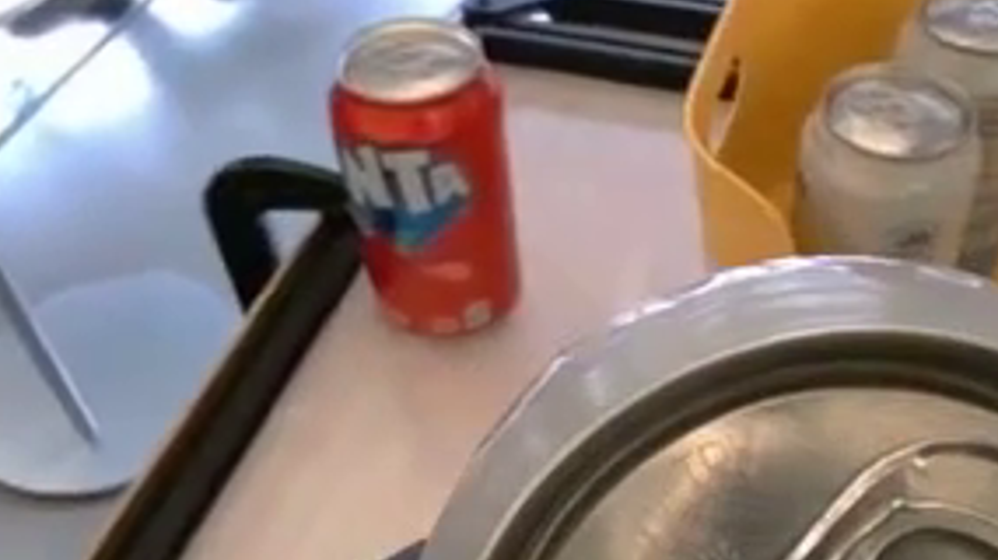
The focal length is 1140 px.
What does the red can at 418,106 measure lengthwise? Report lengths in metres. 0.129 metres
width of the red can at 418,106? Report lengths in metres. 0.063 metres
